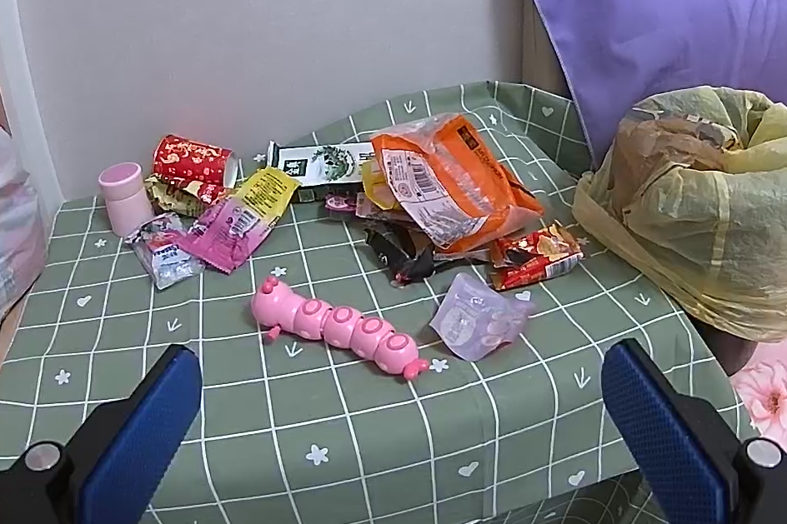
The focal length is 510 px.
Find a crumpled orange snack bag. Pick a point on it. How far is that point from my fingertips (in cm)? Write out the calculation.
Where the fingertips would meet: pixel (396, 347), depth ≈ 13.1 cm
Crumpled orange snack bag: pixel (447, 188), depth ≈ 49.2 cm
Ahead = object depth - fingertip depth = 49.2 - 13.1 = 36.1 cm
Right of the fingertips ≈ 4.8 cm
Down from the fingertips ≈ -5.9 cm
Distance = sqrt(ahead^2 + right^2 + down^2) = sqrt(36.1^2 + 4.8^2 + (-5.9)^2) = 36.9 cm
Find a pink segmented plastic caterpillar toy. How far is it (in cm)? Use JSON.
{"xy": [338, 326], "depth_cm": 36.3}
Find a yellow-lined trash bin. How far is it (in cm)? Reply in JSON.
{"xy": [713, 213], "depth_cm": 33.8}
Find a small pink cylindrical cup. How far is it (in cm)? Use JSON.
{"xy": [124, 197], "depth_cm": 48.1}
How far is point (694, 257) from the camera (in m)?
0.37
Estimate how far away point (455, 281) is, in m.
0.41
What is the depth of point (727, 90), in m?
0.45
